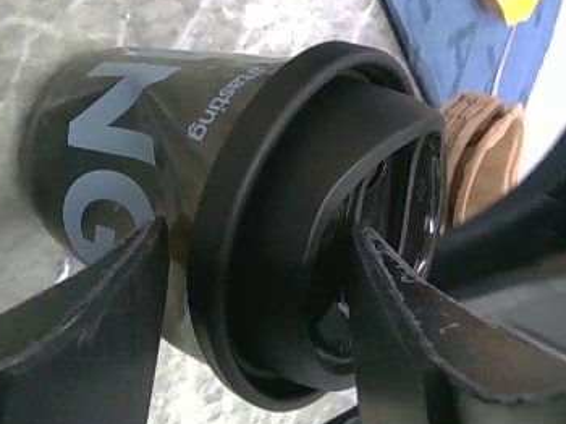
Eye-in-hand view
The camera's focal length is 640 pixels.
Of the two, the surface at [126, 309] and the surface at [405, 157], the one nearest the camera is the surface at [126, 309].
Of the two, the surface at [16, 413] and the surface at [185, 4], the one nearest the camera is the surface at [16, 413].
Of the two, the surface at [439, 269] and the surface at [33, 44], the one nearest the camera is the surface at [33, 44].
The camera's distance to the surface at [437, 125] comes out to 147 mm.
